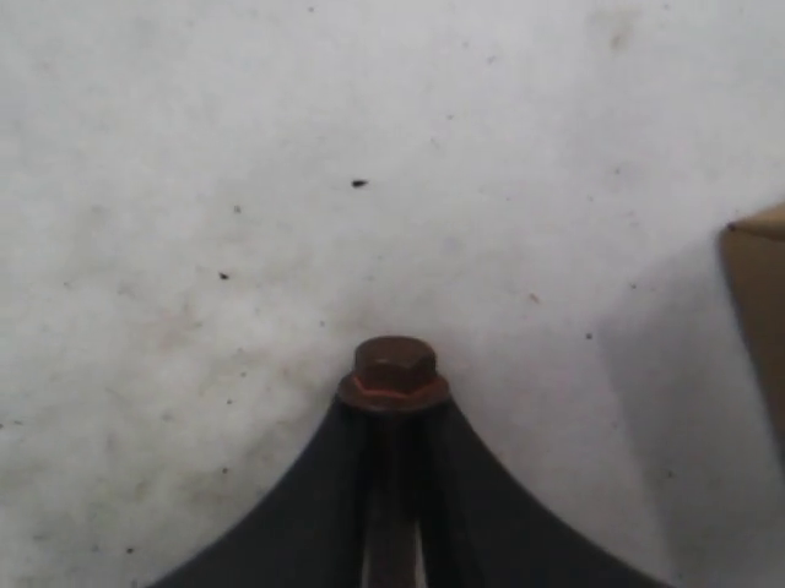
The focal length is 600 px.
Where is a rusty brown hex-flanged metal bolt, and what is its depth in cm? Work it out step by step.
Position in the image: (393, 371)
Edges: (346, 375), (442, 375)
Size in the image = 442 - 346 = 96 px
Real size ≈ 1.8 cm
Depth = focal length × real size / size in the image = 600 × 1.8 / 96 = 11.2 cm
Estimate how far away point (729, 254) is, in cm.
11.5
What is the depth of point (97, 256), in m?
0.108
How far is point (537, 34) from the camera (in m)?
0.108
